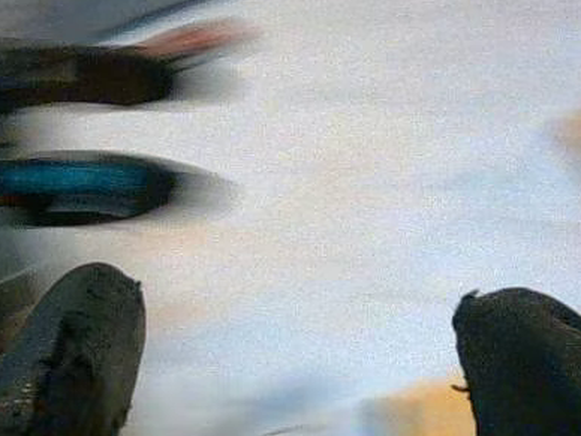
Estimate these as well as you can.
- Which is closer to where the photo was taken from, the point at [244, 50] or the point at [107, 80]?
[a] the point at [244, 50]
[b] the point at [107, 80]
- b
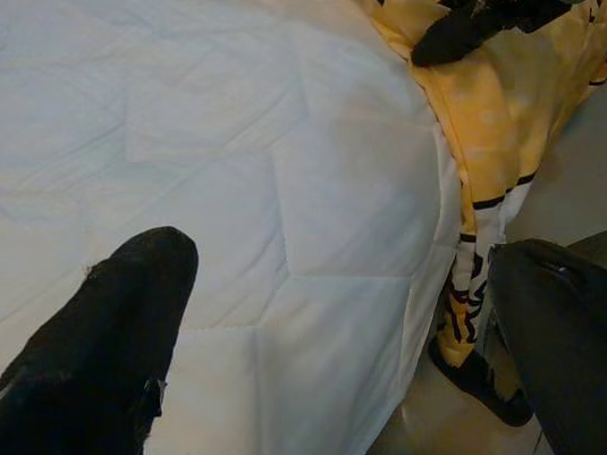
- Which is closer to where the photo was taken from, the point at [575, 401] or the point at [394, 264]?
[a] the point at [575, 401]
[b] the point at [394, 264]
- a
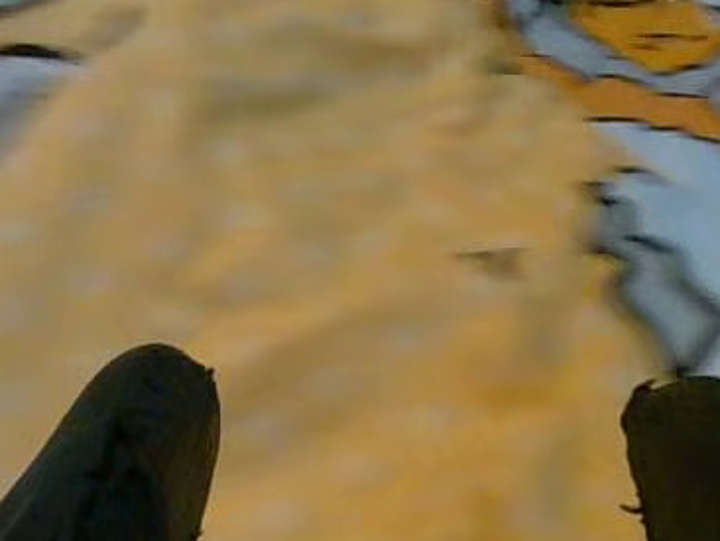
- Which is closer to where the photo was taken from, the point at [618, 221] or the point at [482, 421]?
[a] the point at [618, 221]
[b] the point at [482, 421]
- b
